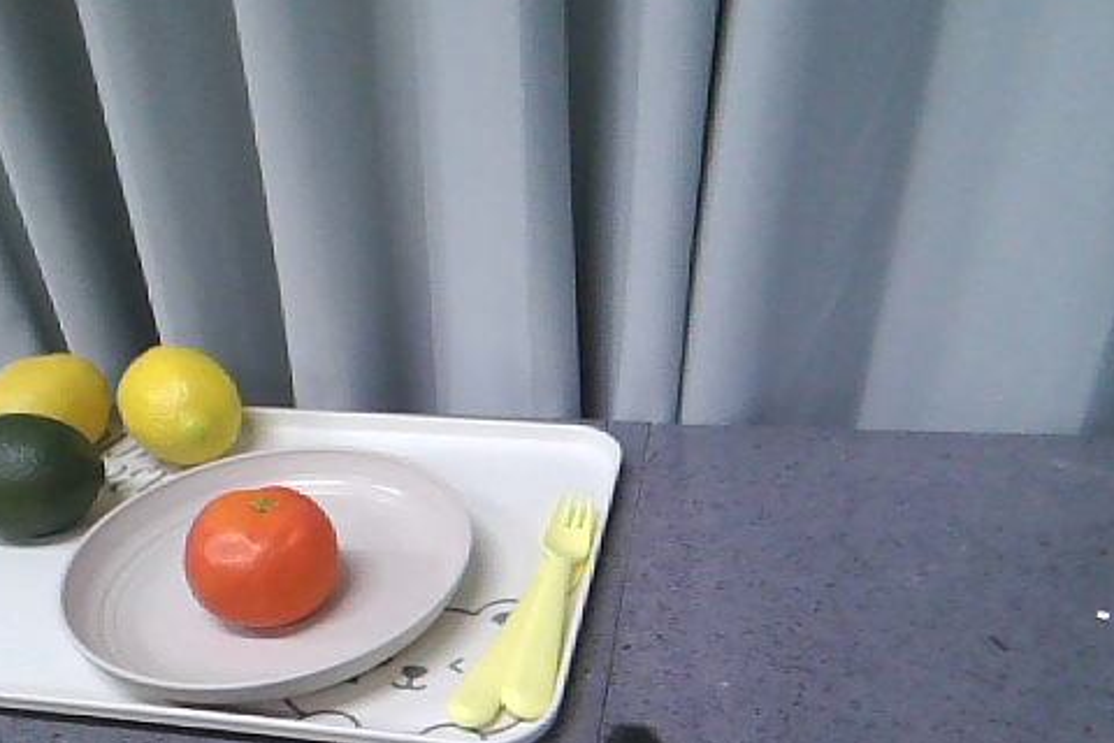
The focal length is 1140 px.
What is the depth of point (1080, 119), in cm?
56.4
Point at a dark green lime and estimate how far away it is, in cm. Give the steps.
Position in the image: (19, 477)
Edges: (1, 417), (35, 537)
Size in the image = sqrt((35 - 1)^2 + (537 - 417)^2) = 125 px
True size: about 6.5 cm
Distance = focal length * true size / size in the image = 1140 * 6.5 / 125 = 59.3 cm
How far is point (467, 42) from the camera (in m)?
0.595
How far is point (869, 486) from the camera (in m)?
0.618
